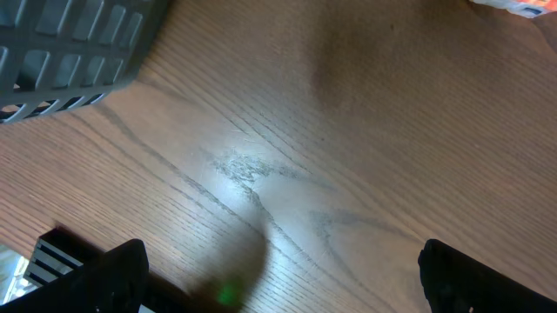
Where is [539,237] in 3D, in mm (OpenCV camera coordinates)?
(233, 72, 252)

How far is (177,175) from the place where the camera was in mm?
277

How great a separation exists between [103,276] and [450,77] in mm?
263

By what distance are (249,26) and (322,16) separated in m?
0.062

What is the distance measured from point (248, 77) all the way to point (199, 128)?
0.066m

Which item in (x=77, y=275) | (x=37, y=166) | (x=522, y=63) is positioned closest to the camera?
(x=77, y=275)

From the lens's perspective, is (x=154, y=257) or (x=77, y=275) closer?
(x=77, y=275)

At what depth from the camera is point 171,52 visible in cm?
25.2

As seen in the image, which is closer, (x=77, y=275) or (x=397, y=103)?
(x=77, y=275)

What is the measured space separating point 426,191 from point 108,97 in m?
0.309

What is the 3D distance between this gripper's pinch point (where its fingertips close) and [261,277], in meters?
0.218

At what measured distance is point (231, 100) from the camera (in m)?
0.255

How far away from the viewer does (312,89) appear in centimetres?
24.6

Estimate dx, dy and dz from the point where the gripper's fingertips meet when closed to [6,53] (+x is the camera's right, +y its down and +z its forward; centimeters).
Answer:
(-12.2, -8.0, 3.0)

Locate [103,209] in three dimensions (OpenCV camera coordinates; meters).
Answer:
(-0.187, 0.056, 0.296)

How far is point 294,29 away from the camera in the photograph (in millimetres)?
237

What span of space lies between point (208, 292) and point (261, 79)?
0.230 m

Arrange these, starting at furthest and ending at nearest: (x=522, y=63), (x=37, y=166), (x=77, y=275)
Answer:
(x=37, y=166) > (x=522, y=63) > (x=77, y=275)

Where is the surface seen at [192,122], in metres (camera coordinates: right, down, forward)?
(-0.082, -0.033, 0.264)

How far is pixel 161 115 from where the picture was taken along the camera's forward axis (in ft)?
0.872

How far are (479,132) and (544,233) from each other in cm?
11.2

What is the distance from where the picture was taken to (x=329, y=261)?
28.0 centimetres

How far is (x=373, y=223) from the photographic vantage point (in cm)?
26.6

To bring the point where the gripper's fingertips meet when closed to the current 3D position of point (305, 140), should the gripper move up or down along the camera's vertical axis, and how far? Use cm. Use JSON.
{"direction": "up", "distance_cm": 4.9}

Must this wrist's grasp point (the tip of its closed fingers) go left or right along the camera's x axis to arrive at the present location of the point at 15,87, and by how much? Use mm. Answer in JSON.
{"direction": "left", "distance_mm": 135}

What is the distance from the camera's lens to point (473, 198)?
25.1cm
